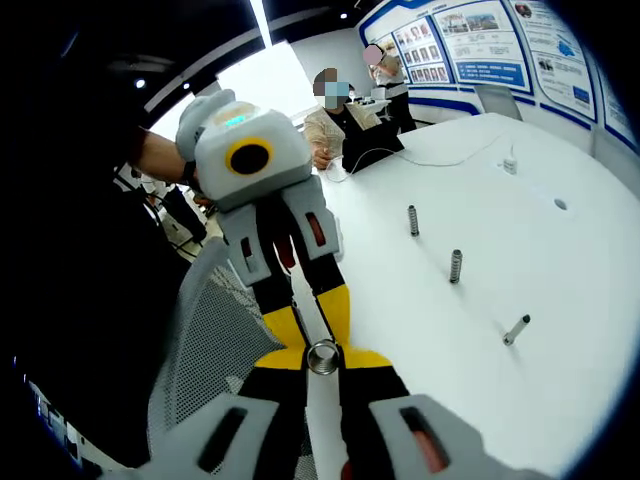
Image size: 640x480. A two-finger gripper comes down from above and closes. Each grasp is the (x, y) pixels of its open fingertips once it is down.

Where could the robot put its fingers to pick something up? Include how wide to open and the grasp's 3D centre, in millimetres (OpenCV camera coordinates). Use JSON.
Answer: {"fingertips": [[443, 266], [468, 270]], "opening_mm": 37, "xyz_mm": [173, 28, 238]}

